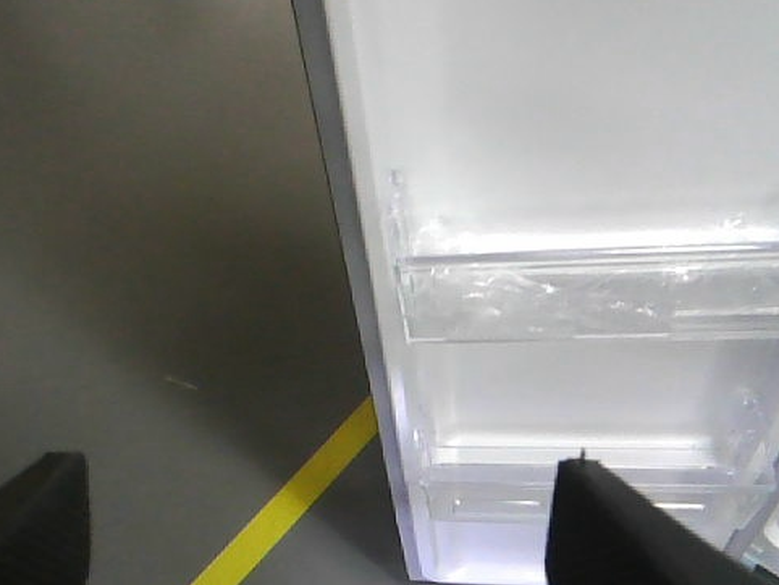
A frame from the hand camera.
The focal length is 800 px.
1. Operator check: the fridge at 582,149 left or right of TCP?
right
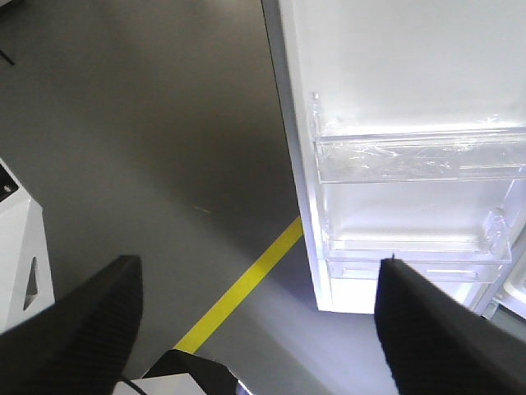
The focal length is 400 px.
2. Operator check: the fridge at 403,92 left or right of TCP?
right
